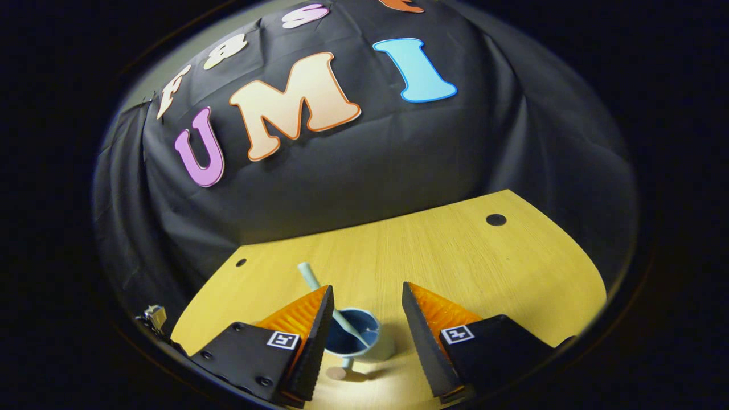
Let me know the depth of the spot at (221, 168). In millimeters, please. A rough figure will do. 442 mm
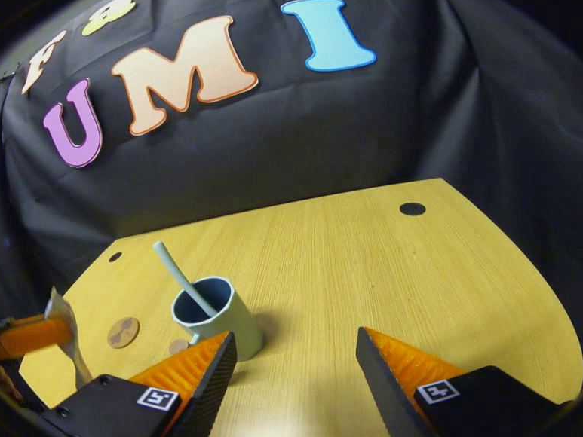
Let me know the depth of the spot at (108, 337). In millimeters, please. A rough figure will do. 293 mm
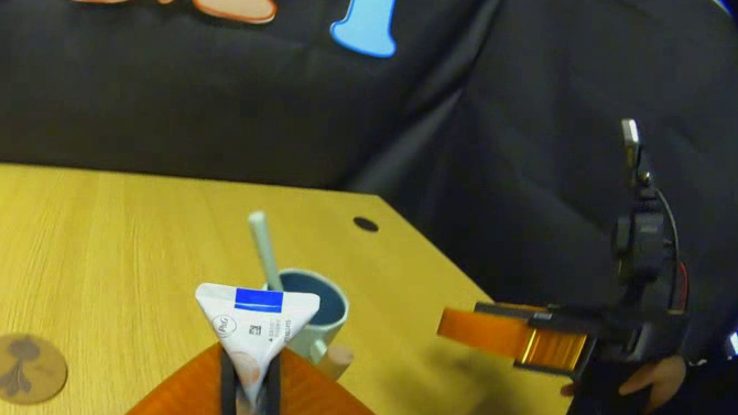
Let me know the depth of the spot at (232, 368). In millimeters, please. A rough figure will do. 106 mm
